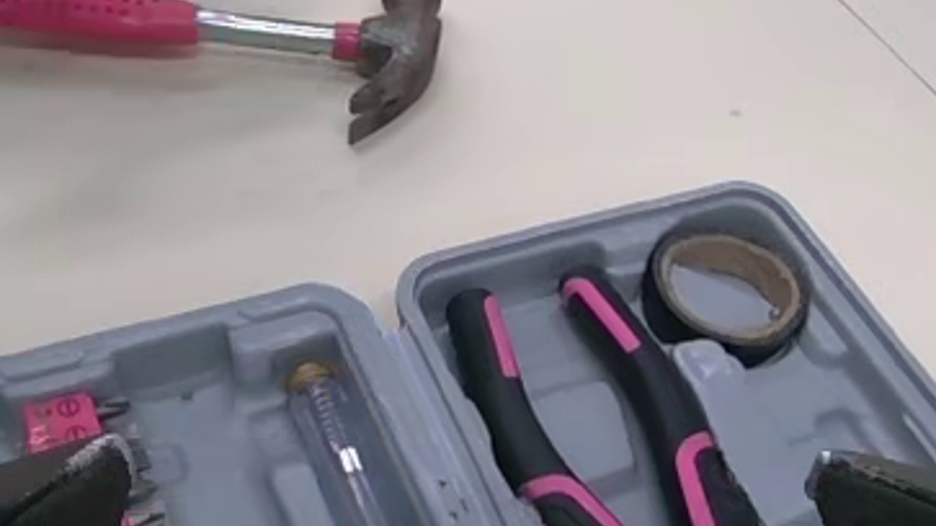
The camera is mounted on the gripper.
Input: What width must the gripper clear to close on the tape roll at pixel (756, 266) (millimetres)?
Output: about 43 millimetres
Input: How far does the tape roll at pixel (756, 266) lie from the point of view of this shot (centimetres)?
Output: about 28.1 centimetres
